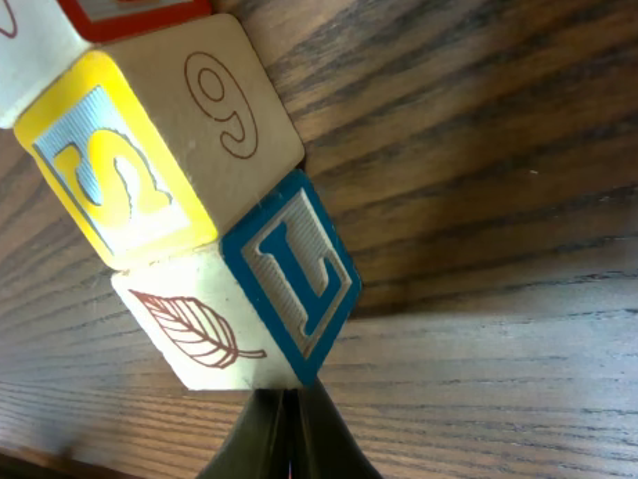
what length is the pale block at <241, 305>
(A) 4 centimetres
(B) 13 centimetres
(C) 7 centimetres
(A) 4 centimetres
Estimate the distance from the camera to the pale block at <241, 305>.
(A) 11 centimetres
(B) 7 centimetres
(B) 7 centimetres
